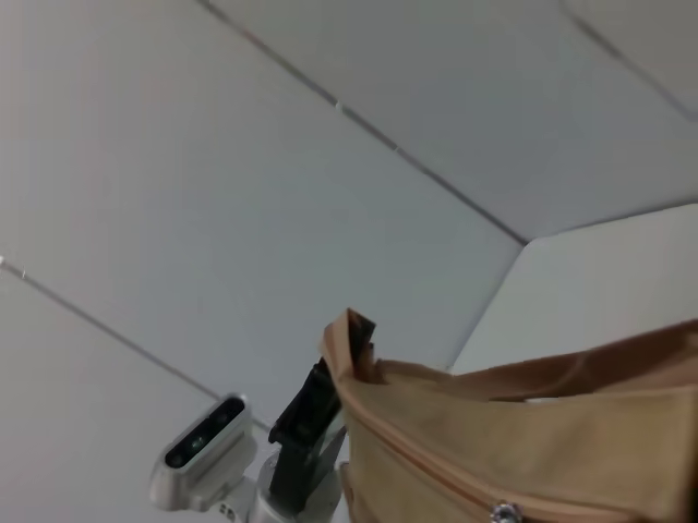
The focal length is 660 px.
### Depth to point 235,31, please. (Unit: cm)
83.3cm.

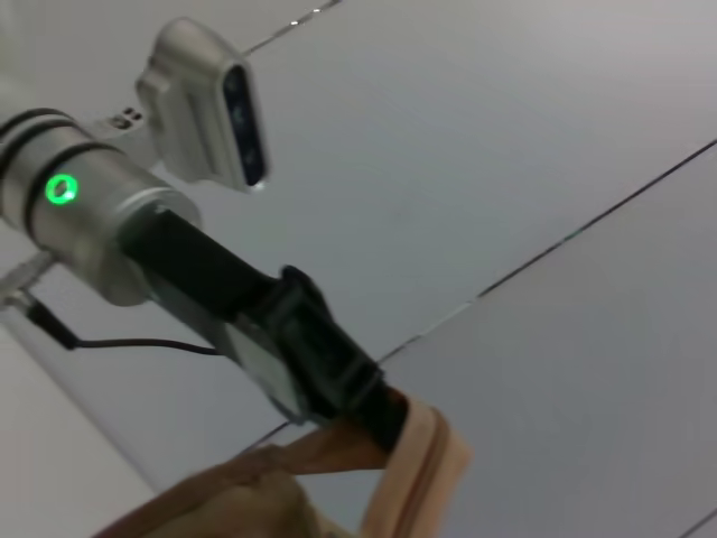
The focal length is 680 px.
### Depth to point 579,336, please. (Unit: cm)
77.1cm.

